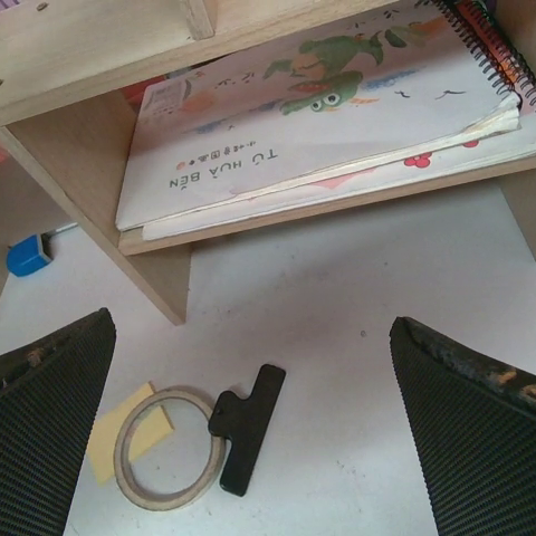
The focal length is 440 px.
Q: Report fingertip-to-black clip range. Round it.
A: 22 centimetres.
Q: Which side of the fingers is the spiral notebook at (363, 92) on, and how far over? Round it.
A: Right: 8 centimetres.
Q: Looking down the gripper's axis, how far ahead of the tips is the spiral notebook at (363, 92)? Round it.
A: 23 centimetres.
Q: What forward advance puts the fingertips level with the yellow sticky note? Round it.
A: 6 centimetres.
